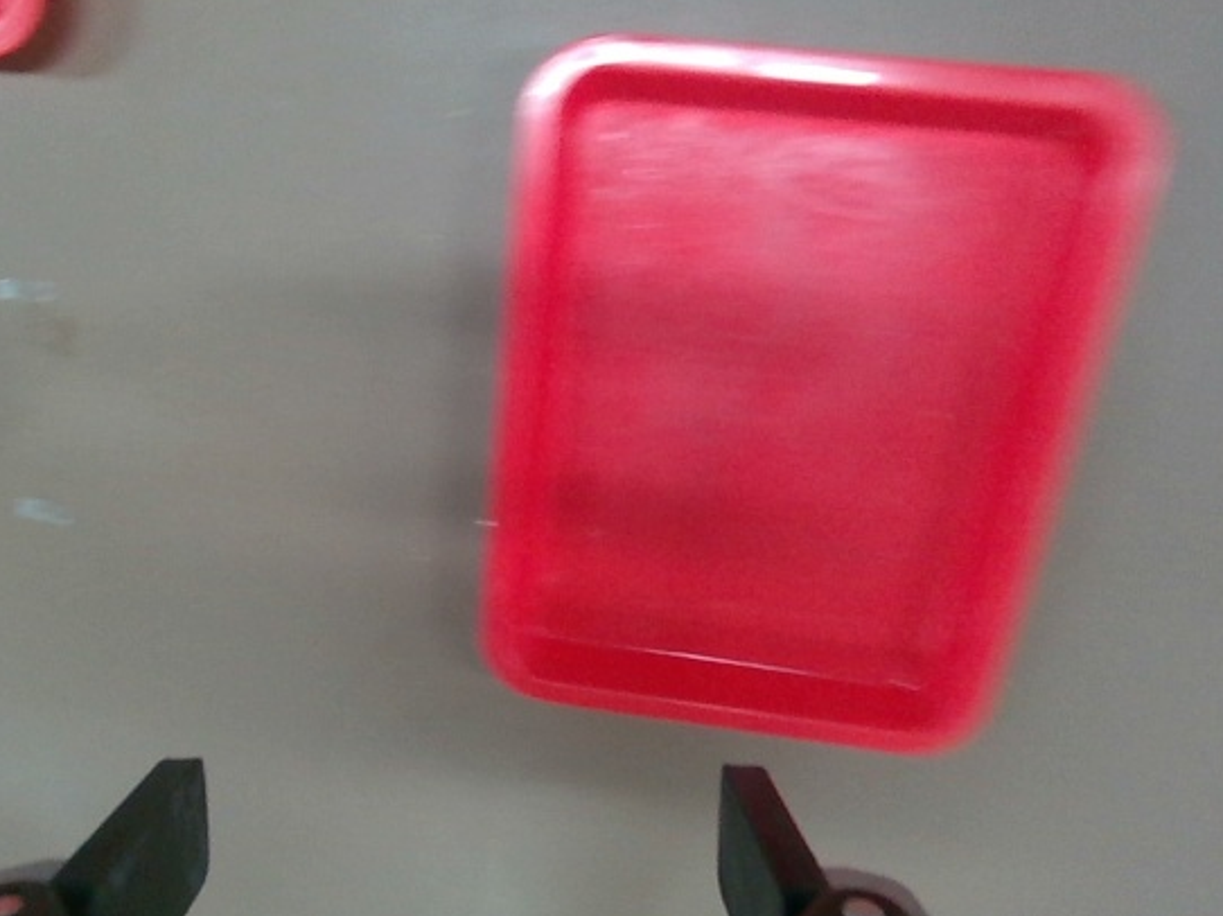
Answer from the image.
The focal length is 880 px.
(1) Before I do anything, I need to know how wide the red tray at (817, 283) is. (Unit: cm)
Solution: 26.7
